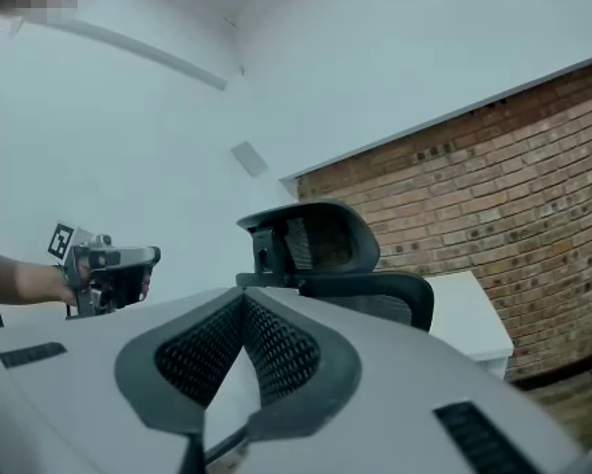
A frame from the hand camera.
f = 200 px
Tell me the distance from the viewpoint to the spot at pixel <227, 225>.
101.5 centimetres
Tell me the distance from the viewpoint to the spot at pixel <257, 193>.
120.8 centimetres
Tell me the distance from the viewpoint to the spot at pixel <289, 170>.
116.0 centimetres
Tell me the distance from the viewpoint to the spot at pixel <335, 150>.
101.0 centimetres
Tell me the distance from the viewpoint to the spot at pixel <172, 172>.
76.2 centimetres
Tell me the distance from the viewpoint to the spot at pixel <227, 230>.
101.2 centimetres
